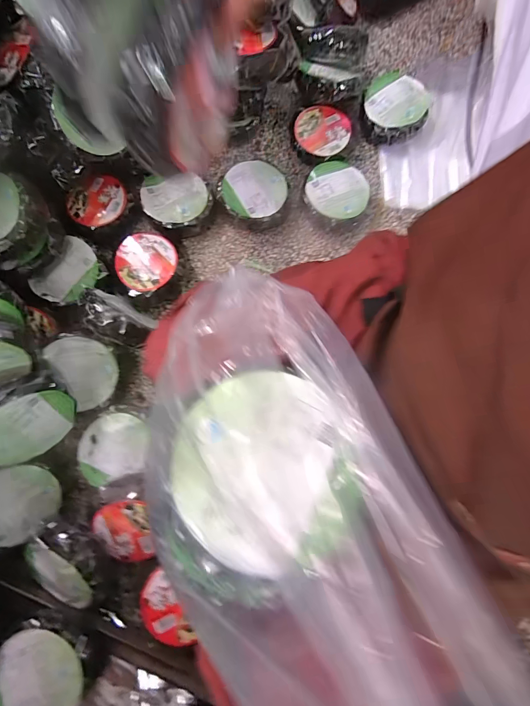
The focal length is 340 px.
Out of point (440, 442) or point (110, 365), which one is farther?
point (110, 365)

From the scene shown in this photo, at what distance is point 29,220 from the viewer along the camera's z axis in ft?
2.16

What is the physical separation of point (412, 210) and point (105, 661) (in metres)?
1.14

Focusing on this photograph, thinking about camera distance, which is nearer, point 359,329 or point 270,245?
point 359,329

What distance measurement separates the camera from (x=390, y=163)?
89.9cm

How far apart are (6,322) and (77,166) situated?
41.9cm

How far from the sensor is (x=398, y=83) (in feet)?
2.79

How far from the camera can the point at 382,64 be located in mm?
955

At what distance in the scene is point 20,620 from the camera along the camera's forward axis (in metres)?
0.59

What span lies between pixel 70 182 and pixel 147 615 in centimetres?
91.3

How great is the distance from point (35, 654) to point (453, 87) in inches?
59.56

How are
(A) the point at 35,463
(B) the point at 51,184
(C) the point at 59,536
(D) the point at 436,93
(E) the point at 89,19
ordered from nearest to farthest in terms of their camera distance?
(E) the point at 89,19
(C) the point at 59,536
(A) the point at 35,463
(B) the point at 51,184
(D) the point at 436,93

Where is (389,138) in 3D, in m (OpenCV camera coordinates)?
(0.319, -0.554, 0.874)

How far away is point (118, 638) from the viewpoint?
2.090ft

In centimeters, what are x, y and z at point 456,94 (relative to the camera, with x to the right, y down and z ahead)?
(49.6, -67.3, 88.2)

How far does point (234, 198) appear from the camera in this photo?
2.679 ft

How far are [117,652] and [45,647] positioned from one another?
0.391 ft

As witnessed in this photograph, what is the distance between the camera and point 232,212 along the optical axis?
0.82m

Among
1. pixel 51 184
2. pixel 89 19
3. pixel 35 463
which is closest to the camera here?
pixel 89 19

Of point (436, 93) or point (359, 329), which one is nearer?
point (359, 329)

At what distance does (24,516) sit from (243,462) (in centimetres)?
60.3

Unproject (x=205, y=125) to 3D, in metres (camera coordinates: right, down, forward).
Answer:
(-0.069, -0.262, 0.385)

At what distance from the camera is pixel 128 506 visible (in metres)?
0.64
